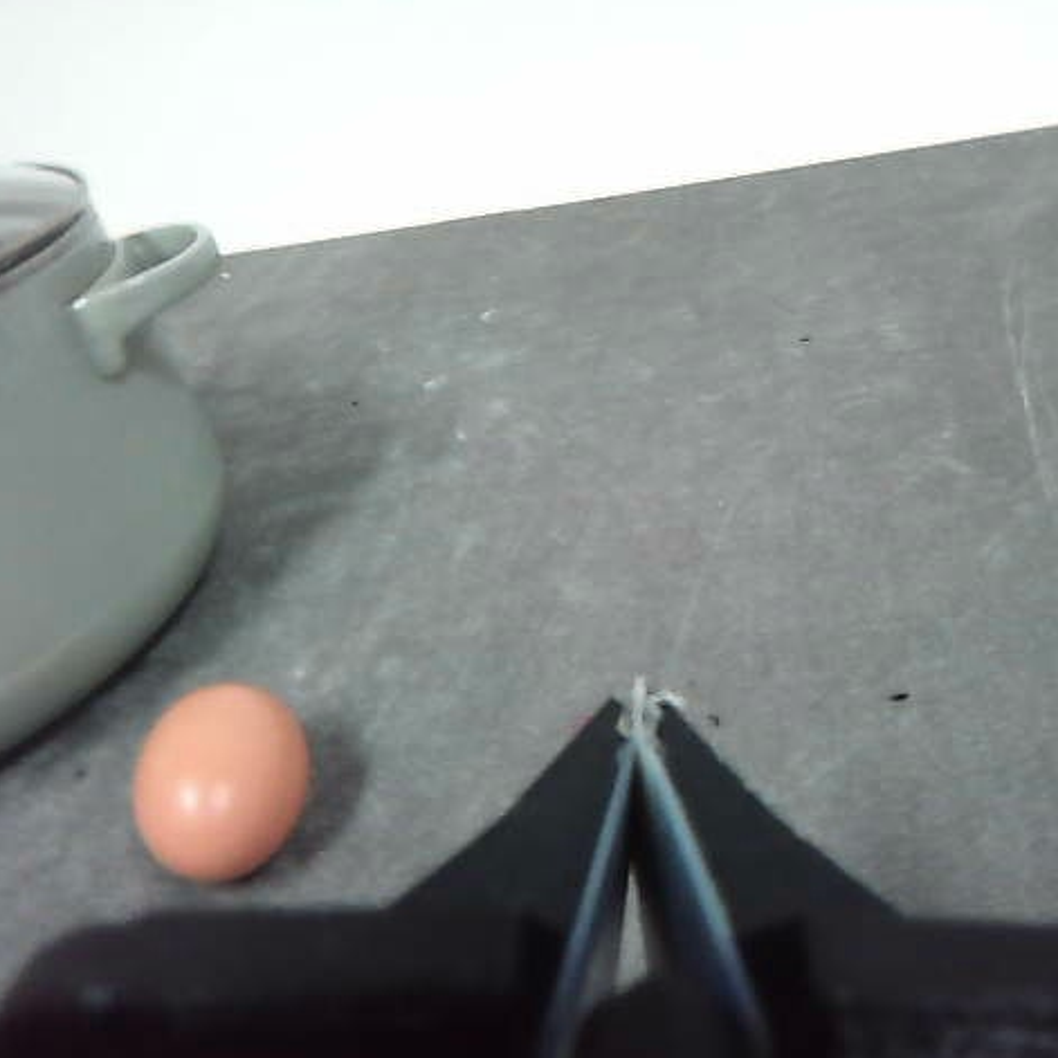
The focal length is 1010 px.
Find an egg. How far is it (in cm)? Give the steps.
Pixel: (221, 780)
Opposite edges: (221, 683), (221, 881)
Apparent span = 881 − 683 = 198 px
Actual span ≈ 5.3 cm
Distance = focal length × actual span ÷ apparent span = 1010 × 5.3 ÷ 198 = 27.0 cm
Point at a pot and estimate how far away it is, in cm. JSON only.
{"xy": [46, 506], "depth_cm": 29.7}
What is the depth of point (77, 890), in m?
0.28
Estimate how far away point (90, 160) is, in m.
0.74
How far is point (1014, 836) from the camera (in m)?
0.24
